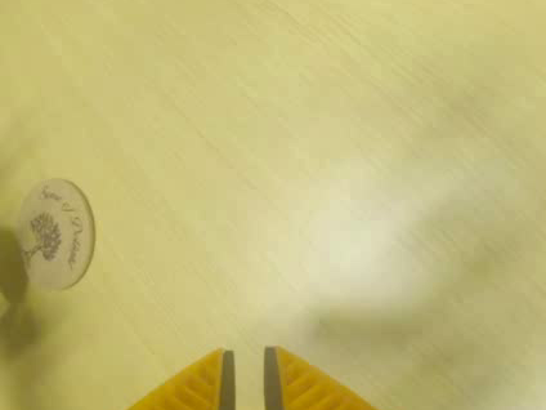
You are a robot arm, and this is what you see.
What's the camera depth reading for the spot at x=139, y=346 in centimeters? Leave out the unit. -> 26.9
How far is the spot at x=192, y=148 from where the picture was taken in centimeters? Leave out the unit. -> 27.4
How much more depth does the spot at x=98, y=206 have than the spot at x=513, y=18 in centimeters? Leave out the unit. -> 8.5
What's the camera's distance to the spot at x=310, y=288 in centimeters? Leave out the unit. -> 23.6
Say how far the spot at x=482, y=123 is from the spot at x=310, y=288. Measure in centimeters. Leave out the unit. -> 14.3
